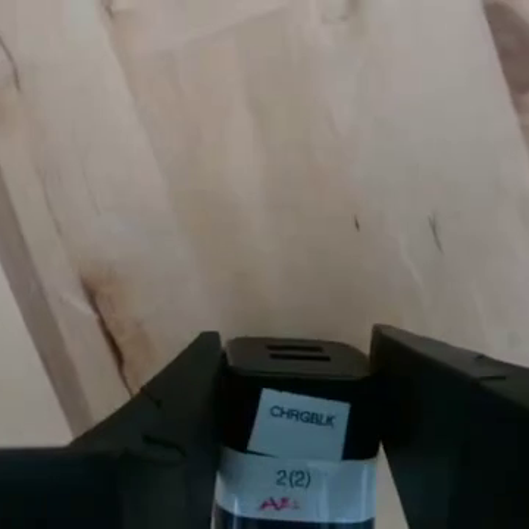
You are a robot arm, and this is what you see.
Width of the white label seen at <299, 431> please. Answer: Around 0.011 m, I'd say.
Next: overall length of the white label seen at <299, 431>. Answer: 0.016 m or so.
